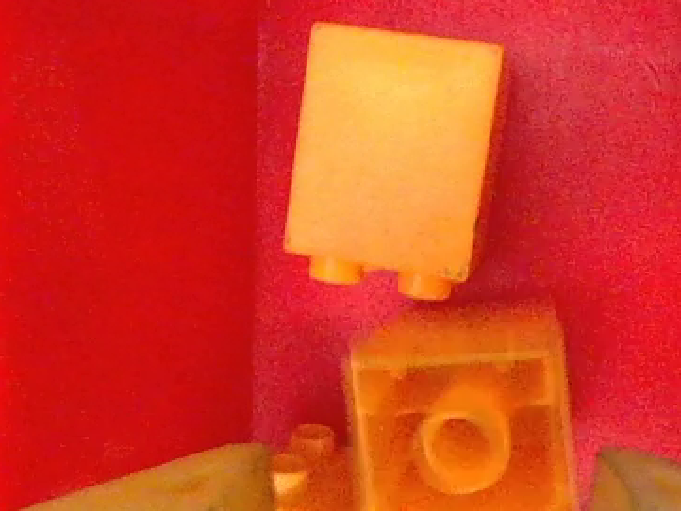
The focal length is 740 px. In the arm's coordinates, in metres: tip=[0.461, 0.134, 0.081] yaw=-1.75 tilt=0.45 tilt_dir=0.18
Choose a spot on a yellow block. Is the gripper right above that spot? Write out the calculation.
Yellow block: pixel (465, 451)
Going straight down, the gripper lands at: (458, 425)
Offset right in the image ≈ 0.001 m
Offset up in the image ≈ -0.005 m
Image right, in the arm's axes = (cos(yaw), sin(yaw)) = (cos(-1.75), sin(-1.75)) = (-0.178, -0.984)
Image up, in the arm's axes = (-sin(yaw), cos(yaw)) = (0.984, -0.178)
Move = offset right × image right + offset up × image up = 0.001 × (-0.178, -0.984) + (-0.005) × (0.984, -0.178) = (-0.005, 0.000) m
New position = tip + move = (0.461, 0.134) + (-0.005, 0.000) = (0.456, 0.134) m
Distance to move = √((-0.005)² + 0.000²) = 0.005 m
Lined up (within 0.02 m)? 0.005 < 0.02, so yes
